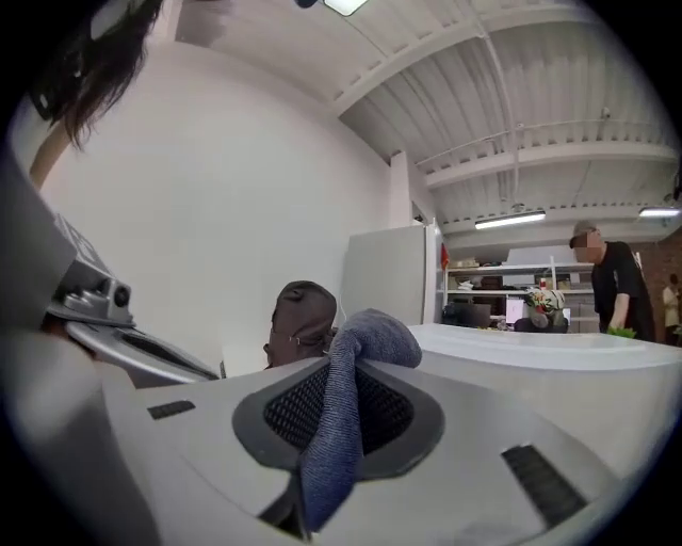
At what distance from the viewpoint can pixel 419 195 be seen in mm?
1712

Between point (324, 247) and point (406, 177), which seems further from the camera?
point (406, 177)

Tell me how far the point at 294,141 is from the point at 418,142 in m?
1.504

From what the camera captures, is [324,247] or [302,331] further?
[324,247]

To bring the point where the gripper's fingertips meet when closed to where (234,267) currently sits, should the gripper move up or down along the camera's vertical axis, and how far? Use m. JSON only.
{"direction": "up", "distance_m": 0.087}

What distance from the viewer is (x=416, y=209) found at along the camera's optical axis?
62.05 inches

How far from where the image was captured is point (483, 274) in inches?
101.87

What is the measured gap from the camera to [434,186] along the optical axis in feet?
6.322

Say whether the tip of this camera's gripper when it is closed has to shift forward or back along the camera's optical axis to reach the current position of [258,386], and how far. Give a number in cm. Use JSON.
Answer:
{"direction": "back", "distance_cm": 4.1}

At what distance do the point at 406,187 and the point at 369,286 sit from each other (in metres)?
1.291

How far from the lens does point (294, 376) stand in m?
0.080

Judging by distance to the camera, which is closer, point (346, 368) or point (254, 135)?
point (346, 368)

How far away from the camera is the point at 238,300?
676 millimetres

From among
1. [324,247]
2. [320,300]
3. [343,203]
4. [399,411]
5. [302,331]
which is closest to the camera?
[399,411]

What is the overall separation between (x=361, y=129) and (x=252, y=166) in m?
1.448

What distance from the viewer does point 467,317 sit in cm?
221.6

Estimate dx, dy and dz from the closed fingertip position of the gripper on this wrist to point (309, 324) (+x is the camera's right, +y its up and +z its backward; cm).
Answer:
(-12.1, -13.8, -48.1)

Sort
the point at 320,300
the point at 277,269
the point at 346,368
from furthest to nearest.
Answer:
1. the point at 277,269
2. the point at 320,300
3. the point at 346,368

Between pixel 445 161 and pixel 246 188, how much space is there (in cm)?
231.9

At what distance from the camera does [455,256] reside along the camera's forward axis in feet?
11.508

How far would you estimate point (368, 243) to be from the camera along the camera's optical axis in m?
0.964

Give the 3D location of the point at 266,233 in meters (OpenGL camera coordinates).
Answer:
(-0.400, 0.217, -0.784)

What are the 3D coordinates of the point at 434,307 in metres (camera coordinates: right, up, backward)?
(0.409, -0.150, -0.660)

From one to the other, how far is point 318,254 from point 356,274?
0.887ft

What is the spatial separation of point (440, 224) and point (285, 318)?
371.6 centimetres

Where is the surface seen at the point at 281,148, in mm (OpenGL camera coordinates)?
(-392, 802, -837)

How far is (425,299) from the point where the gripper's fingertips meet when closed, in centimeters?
71.2
